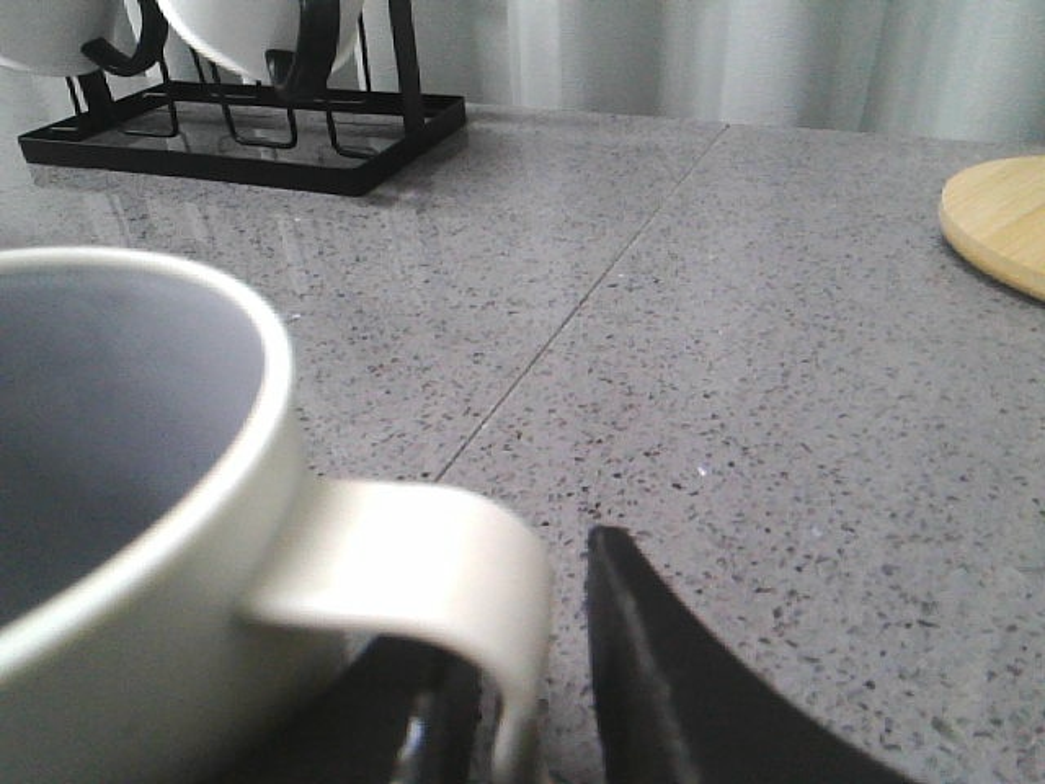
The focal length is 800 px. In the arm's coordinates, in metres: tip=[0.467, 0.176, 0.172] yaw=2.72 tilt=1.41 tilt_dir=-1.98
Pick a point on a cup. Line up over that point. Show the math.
Cup: at (186, 579)
Going straight down, the gripper lands at: (547, 725)
Offset right in the image ≈ -0.026 m
Offset up in the image ≈ -0.040 m (measured in the arm's xy plane; from this camera angle, the point appears above the landing spot)
Image right, in the arm's axes = (cos(yaw), sin(yaw)) = (cos(2.72), sin(2.72)) = (-0.912, 0.409)
Image up, in the arm's axes = (-sin(yaw), cos(yaw)) = (-0.409, -0.912)
Move = offset right × image right + offset up × image up = -0.026 × (-0.912, 0.409) + (-0.040) × (-0.409, -0.912) = (0.040, 0.026) m
Goal = tip + move = (0.467, 0.176) + (0.040, 0.026) = (0.507, 0.202) m
Distance to move = √(0.040² + 0.026²) = 0.048 m
Lined up before the move (within 0.02 m)? 0.048 ≥ 0.02, so no
